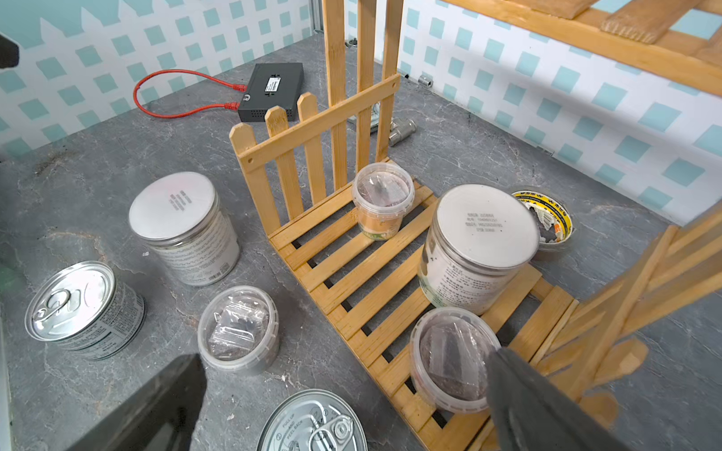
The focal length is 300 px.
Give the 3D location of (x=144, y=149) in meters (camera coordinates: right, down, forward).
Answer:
(-0.375, -0.123, 0.489)

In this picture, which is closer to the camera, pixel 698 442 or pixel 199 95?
pixel 698 442

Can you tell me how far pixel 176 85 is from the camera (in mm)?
613

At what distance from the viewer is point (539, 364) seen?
29.7 cm

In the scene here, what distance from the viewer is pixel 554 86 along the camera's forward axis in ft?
1.59

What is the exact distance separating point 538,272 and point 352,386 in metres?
0.24

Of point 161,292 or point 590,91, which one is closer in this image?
point 161,292

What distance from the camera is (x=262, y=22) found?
685mm

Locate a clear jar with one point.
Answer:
[450,360]

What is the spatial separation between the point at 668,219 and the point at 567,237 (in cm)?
17.3

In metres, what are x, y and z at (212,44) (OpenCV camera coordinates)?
(-0.337, -0.381, 0.634)

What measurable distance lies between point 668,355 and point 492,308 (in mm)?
181

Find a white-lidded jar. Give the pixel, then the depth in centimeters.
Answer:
[479,243], 25.8 centimeters

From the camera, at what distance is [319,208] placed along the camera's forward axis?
1.315 ft

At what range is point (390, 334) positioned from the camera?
1.034 feet

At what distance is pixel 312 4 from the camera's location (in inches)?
29.03

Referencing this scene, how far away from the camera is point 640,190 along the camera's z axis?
479 mm

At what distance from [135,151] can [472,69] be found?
2.034 ft

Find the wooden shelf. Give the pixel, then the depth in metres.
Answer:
(356,282), 0.346 metres

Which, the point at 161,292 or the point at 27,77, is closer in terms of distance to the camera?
the point at 161,292
